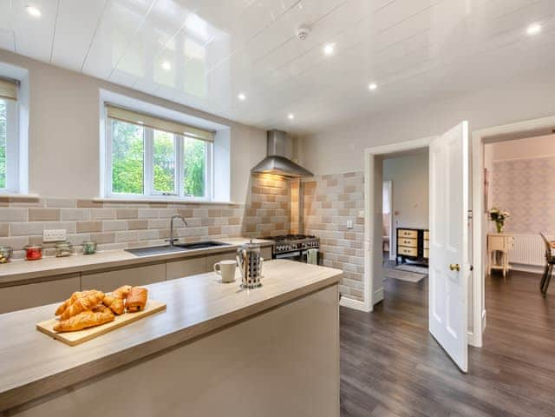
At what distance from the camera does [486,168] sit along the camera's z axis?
5477 millimetres

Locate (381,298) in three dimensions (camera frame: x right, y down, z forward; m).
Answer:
(1.46, 1.25, 3.70)

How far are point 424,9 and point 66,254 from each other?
9.69 feet

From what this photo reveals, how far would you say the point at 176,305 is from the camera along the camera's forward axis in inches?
39.9

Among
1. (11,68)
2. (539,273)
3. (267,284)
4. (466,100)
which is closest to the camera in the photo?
(267,284)

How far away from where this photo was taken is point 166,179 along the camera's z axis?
10.00ft

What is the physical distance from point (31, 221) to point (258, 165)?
7.82 ft

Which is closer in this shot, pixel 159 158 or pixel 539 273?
pixel 159 158

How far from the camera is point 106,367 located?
0.66 m

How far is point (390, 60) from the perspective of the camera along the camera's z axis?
200 centimetres

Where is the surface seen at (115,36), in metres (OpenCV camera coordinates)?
(-1.05, -1.12, 1.72)

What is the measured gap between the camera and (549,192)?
5.23 m

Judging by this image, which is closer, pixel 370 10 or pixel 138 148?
pixel 370 10

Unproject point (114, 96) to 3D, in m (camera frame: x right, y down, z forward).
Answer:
(-1.51, -1.04, 2.46)

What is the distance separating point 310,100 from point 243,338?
243 centimetres

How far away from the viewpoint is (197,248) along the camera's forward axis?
8.34 ft

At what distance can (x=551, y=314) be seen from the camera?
3145 millimetres

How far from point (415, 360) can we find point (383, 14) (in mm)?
2575

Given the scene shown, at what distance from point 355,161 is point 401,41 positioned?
5.85 ft

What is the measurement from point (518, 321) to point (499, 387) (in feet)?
4.99

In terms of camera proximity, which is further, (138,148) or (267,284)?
(138,148)

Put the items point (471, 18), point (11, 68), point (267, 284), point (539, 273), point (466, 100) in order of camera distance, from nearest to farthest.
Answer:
point (267, 284)
point (471, 18)
point (11, 68)
point (466, 100)
point (539, 273)

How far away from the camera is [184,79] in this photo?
2.30 meters
